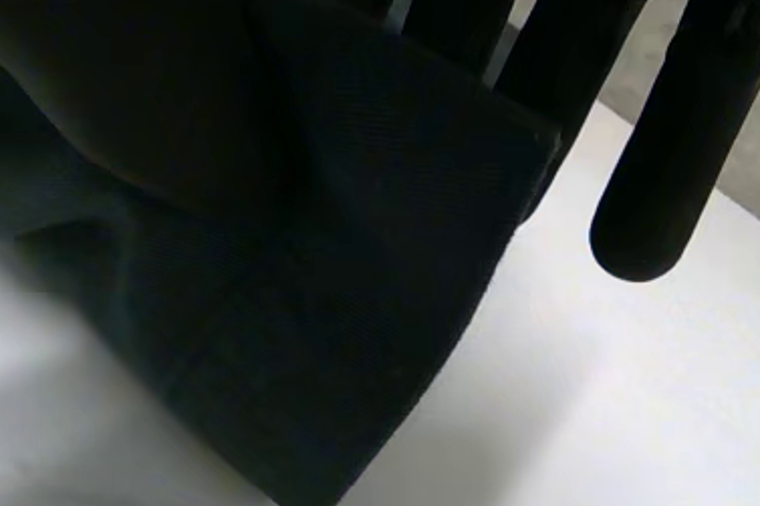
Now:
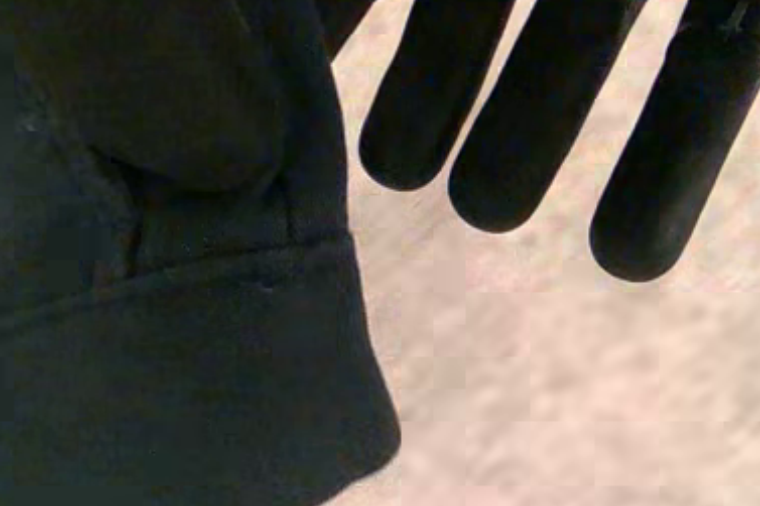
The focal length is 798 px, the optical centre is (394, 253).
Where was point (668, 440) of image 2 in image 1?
out of view
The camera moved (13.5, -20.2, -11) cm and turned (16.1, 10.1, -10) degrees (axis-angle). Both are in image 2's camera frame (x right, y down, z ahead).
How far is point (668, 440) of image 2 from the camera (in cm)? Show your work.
Match in image 1: out of view, so can't triangulate
Depth by eye ≈ 62.2 cm
